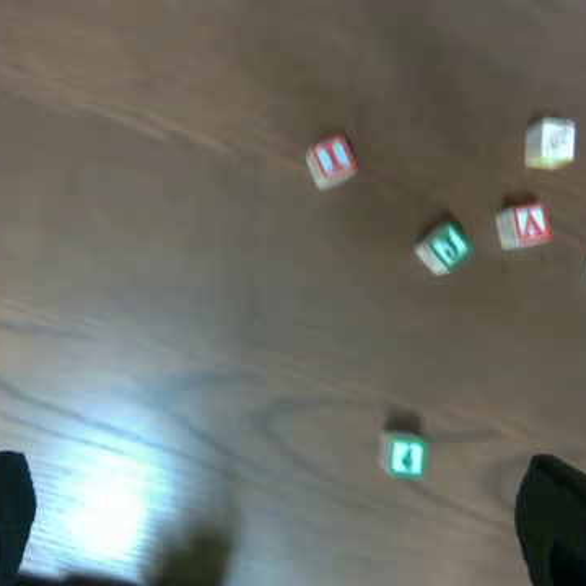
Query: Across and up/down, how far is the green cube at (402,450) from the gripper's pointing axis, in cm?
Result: To line the gripper up with the green cube at (402,450) in its own frame, it should move 10.7cm right and 23.0cm down.
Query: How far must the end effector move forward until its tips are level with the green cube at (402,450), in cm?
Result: The green cube at (402,450) lies ahead of the gripper tips, along the gripper axis, by 25.9cm.
